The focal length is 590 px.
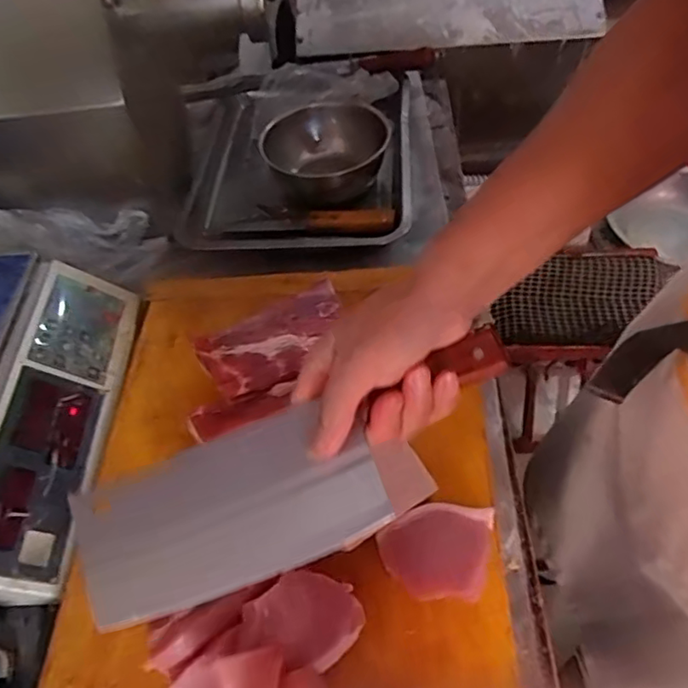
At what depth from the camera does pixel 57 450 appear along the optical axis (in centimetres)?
54.7

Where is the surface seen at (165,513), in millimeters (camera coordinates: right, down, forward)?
(-117, 112, 388)

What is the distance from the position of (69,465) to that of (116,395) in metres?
0.08

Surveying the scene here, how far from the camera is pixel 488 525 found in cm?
46.2

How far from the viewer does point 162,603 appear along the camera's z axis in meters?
0.37

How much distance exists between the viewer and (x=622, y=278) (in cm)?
123.8

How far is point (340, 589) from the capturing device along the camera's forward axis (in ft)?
1.41

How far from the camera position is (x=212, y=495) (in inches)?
15.20

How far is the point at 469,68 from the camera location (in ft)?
3.43

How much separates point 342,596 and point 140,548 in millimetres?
147

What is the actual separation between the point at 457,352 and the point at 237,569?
0.19 metres

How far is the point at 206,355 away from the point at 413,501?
22.9cm

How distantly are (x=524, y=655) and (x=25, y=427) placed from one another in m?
0.47

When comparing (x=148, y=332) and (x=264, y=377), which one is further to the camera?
(x=148, y=332)

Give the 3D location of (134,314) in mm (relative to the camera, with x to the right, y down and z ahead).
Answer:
(-239, -33, 673)

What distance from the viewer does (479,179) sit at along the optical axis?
1.23m

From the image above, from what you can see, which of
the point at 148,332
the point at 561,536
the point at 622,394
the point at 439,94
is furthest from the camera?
the point at 439,94

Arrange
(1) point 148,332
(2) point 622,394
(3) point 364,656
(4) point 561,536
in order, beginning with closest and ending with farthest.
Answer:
(3) point 364,656 < (2) point 622,394 < (1) point 148,332 < (4) point 561,536

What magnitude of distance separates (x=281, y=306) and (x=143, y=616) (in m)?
0.30

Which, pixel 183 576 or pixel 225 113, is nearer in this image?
pixel 183 576

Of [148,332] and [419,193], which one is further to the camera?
[419,193]

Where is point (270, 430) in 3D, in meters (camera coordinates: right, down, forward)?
(-0.049, 0.057, 0.391)

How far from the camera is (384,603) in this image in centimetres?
45.4
